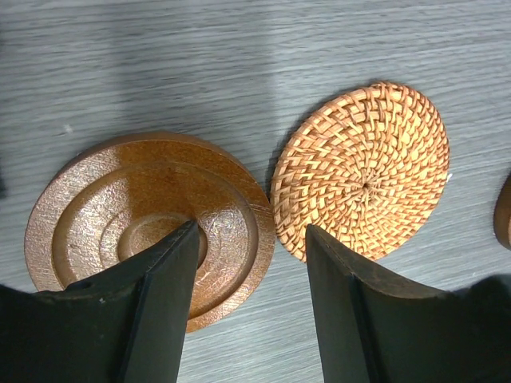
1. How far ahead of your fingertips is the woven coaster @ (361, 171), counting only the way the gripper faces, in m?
0.027m.
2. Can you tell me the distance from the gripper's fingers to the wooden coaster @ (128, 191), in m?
0.057m.
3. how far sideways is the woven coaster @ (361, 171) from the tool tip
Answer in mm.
55mm right.
